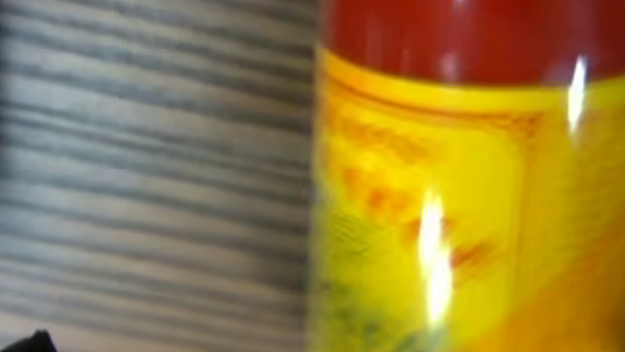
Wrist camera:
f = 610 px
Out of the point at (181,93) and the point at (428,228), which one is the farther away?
the point at (181,93)
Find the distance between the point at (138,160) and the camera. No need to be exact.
about 133 millimetres
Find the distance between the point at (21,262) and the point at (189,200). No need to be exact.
about 50 millimetres
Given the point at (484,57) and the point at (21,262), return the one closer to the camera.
the point at (484,57)
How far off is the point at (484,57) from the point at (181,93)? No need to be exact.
about 64 millimetres
